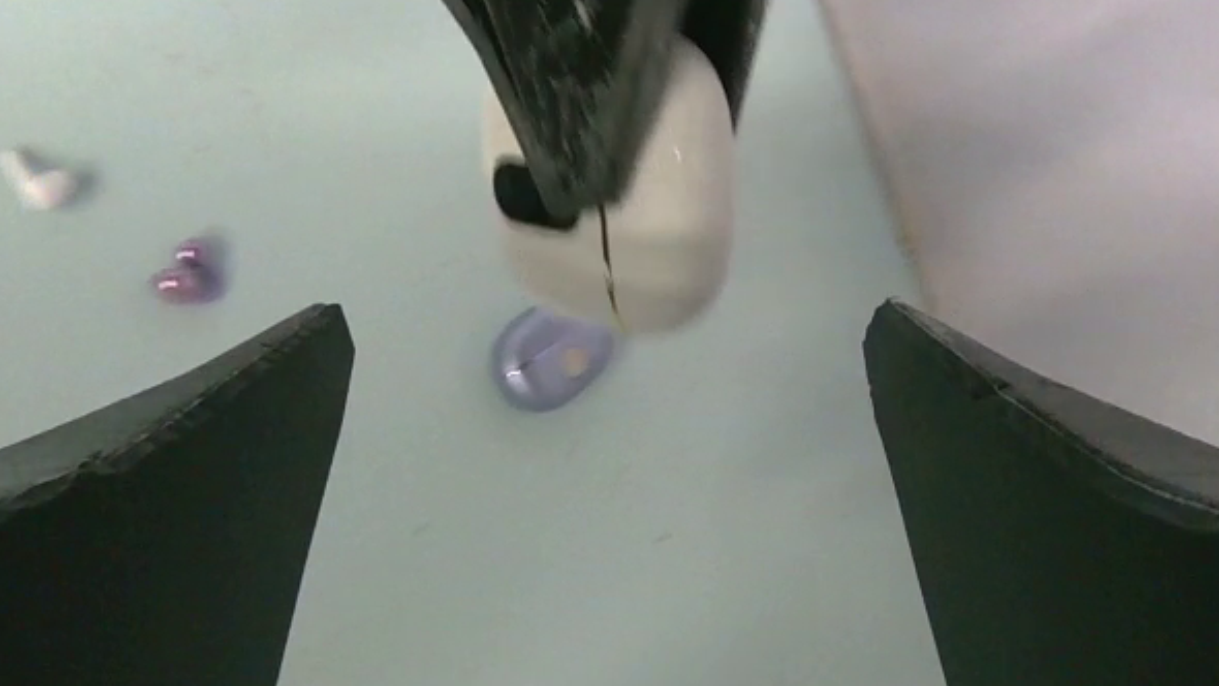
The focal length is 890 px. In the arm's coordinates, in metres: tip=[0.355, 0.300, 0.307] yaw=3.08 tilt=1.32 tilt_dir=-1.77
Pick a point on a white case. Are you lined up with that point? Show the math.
White case: at (637, 217)
Spot straight below the gripper: (607, 322)
Error right in the picture ≈ -0.005 m (measured parallel to the ground, though from here the point appears right of the landing spot)
Error up in the picture ≈ 0.011 m
Picture right, in the arm's axes = (cos(yaw), sin(yaw)) = (cos(3.08), sin(3.08)) = (-0.998, 0.062)
Picture up, in the arm's axes = (-sin(yaw), cos(yaw)) = (-0.062, -0.998)
Move = error right × picture right + error up × picture up = -0.005 × (-0.998, 0.062) + 0.011 × (-0.062, -0.998) = (0.004, -0.011) m
Goal = tip + move = (0.355, 0.300) + (0.004, -0.011) = (0.359, 0.289) m
Distance to move = √(0.004² + (-0.011)²) = 0.012 m
Lined up (within 0.02 m)? 0.012 < 0.02, so yes
